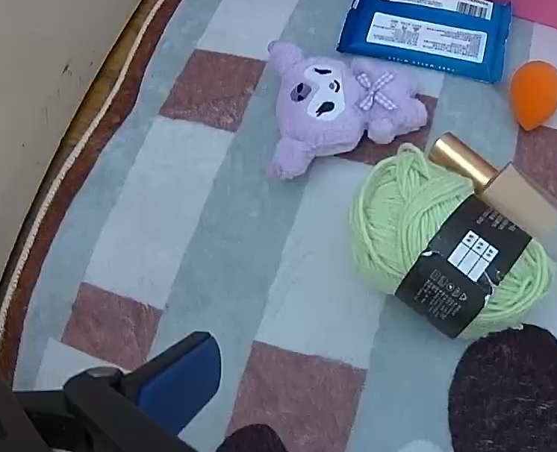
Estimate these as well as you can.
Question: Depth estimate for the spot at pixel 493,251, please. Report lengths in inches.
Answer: 10.5 in.

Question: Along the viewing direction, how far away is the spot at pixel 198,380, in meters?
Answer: 0.132 m.

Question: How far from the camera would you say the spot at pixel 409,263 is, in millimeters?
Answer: 281 mm.

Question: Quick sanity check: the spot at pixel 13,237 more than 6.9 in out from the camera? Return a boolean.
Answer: True

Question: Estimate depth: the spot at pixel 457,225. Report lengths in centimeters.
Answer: 27.4 cm.

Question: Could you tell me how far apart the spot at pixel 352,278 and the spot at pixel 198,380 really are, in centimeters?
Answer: 22.4 cm.

